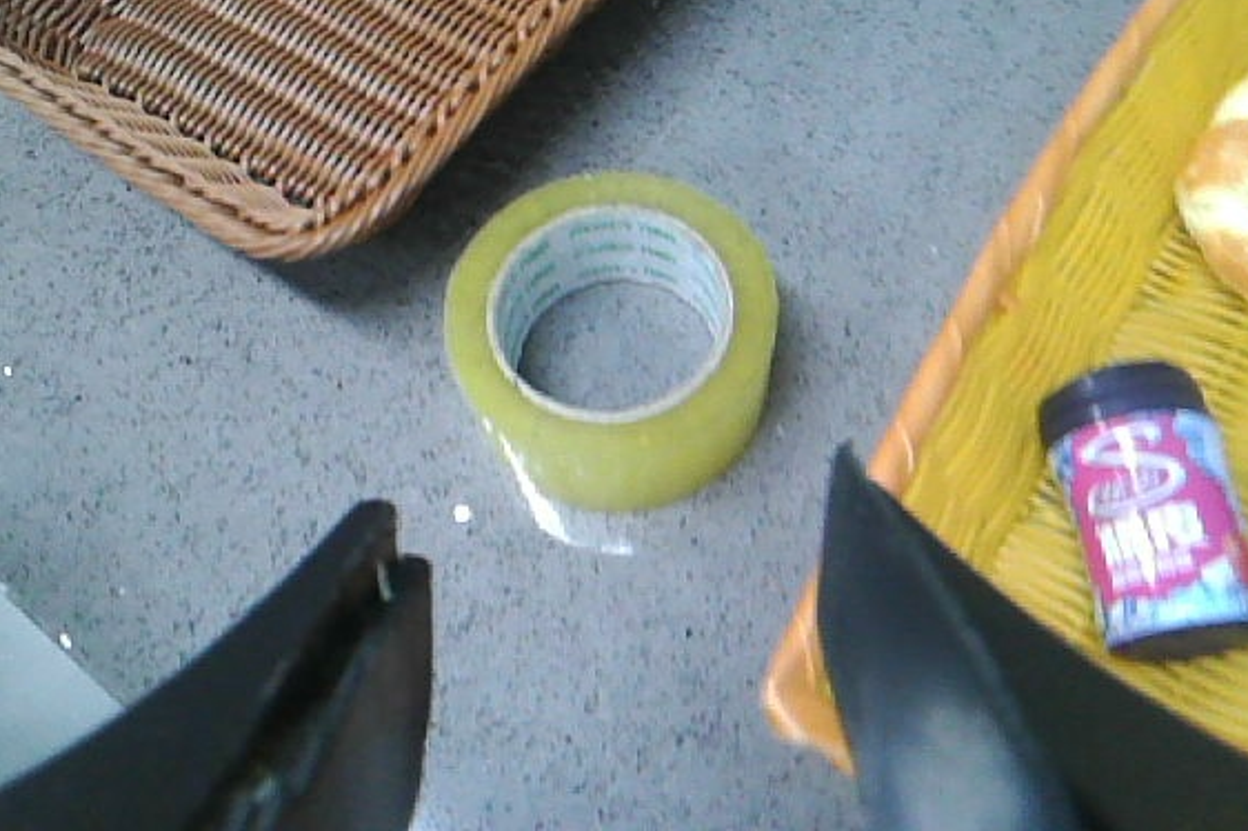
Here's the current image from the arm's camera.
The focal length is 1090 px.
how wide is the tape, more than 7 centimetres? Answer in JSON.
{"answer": true}

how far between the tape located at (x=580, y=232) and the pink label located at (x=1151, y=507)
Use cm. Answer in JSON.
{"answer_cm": 19.6}

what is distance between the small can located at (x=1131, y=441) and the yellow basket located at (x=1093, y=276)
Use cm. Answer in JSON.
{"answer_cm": 7.4}

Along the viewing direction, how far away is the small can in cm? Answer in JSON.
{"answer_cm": 31.6}

